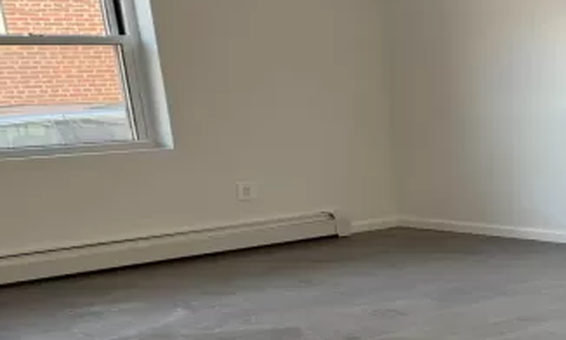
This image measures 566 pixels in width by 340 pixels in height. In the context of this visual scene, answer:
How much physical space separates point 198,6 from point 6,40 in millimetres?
1238

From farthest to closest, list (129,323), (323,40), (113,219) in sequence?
(323,40), (113,219), (129,323)

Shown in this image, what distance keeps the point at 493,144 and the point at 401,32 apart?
1090 mm

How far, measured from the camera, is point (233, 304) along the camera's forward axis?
3.49 m

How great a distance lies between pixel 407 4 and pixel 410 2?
0.03m

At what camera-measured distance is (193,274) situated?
4.15m

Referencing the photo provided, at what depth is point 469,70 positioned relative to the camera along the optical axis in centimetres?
502

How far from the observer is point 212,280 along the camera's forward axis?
4.01m

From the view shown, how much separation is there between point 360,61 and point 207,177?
4.97 feet

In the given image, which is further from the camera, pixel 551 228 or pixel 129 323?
pixel 551 228

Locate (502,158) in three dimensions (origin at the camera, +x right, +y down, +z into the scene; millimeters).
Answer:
(1490, -69, 4941)

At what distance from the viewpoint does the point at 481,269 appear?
13.2 ft

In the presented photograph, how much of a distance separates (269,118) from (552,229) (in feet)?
6.63

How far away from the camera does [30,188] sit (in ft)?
13.2

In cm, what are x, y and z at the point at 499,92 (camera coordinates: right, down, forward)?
(144, -51, 489)

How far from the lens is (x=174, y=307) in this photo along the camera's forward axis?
3455 mm

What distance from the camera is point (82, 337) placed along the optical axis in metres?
3.03

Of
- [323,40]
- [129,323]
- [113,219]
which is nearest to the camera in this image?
[129,323]

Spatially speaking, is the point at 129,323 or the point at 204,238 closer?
the point at 129,323

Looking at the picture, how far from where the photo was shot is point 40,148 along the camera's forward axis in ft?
13.8

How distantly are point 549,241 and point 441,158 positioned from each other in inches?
37.6

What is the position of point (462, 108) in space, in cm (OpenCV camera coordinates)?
(125, -43, 508)
